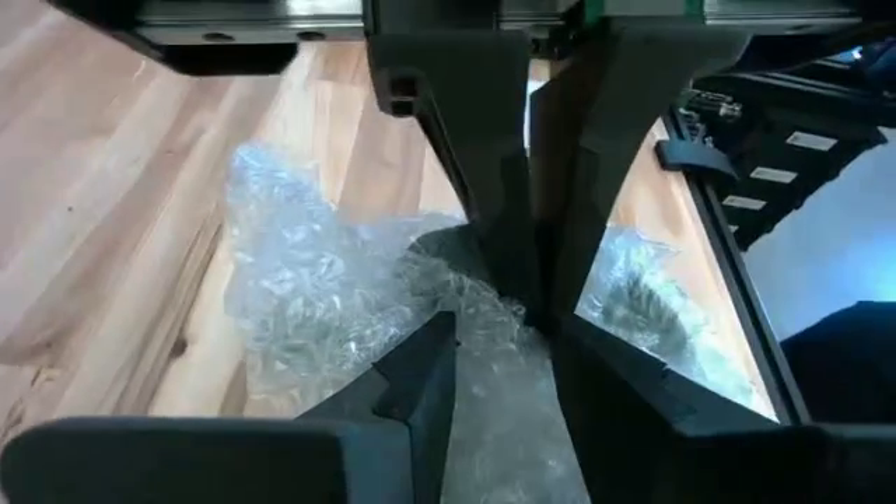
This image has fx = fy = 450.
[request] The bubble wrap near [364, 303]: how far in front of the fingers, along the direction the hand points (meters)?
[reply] Around 0.024 meters
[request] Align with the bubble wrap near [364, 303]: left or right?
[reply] Left
